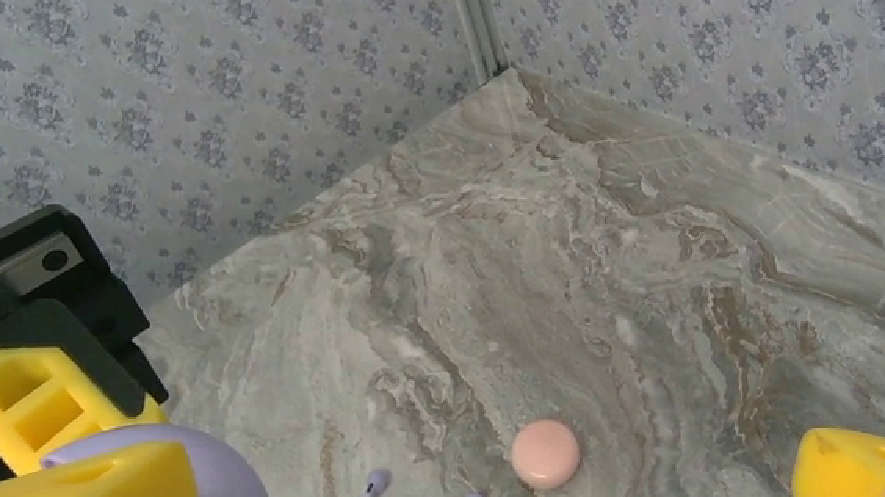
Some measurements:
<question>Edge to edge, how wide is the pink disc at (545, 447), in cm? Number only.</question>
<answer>5</answer>
